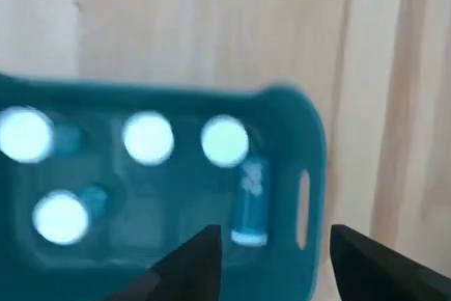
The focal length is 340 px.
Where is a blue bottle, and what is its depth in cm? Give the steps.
Position in the image: (248, 230)
Opposite edges: (248, 246), (254, 156)
Span in pixels = sqrt((254 - 248)**2 + (246 - 156)**2) = 90 px
Physical span ~ 6.3 cm
Distance from the camera = focal length * physical span / span in pixels = 340 * 6.3 / 90 = 23.8 cm
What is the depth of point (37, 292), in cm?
20.9
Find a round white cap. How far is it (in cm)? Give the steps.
Position in the image: (22, 127)
Opposite edges: (22, 107), (22, 162)
Span in pixels = 162 - 107 = 55 px
Physical span ~ 2.8 cm
Distance from the camera = focal length * physical span / span in pixels = 340 * 2.8 / 55 = 17.3 cm
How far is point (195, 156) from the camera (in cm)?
24.8
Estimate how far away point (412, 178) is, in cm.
28.3
